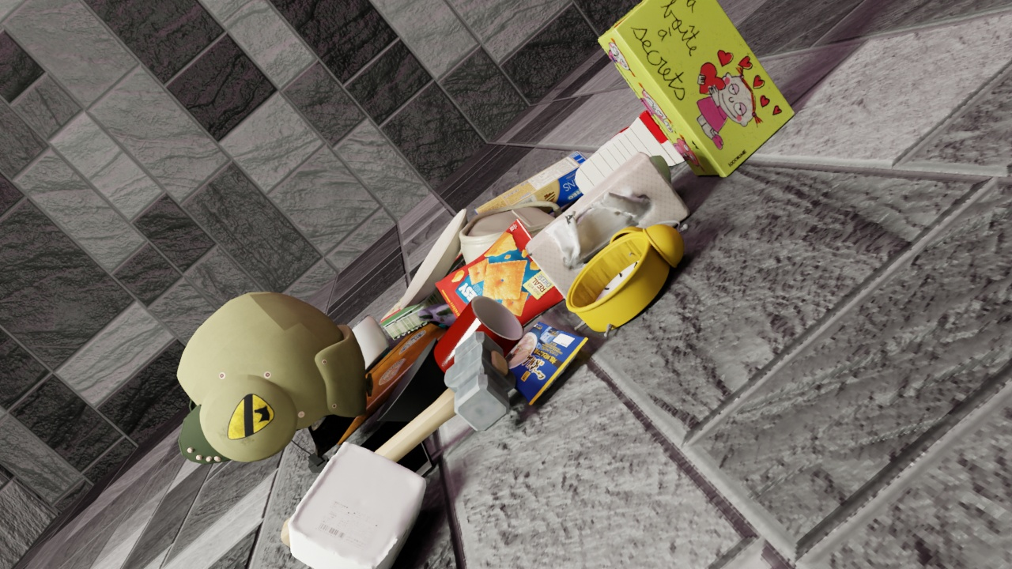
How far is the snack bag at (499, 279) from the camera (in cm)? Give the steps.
Edges: (446, 303), (536, 231)
Physical span ≈ 15.0 cm
Apparent span = √((536 - 446)² + (303 - 231)²) = 115 px
Focal length ≈ 730 px
Depth = focal length · physical span / apparent span = 730 · 15.0 / 115 = 95.2 cm
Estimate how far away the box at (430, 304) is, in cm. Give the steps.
Edges: (381, 326), (462, 260)
Physical span ≈ 18.8 cm
Apparent span = √((462 - 381)² + (326 - 260)²) = 104 px
Depth = focal length · physical span / apparent span = 730 · 18.8 / 104 = 132.0 cm
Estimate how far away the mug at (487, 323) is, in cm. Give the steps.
Edges: (502, 304), (444, 372)
Physical span ≈ 10.7 cm
Apparent span = √((502 - 444)² + (372 - 304)²) = 89 px
Depth = focal length · physical span / apparent span = 730 · 10.7 / 89 = 87.8 cm
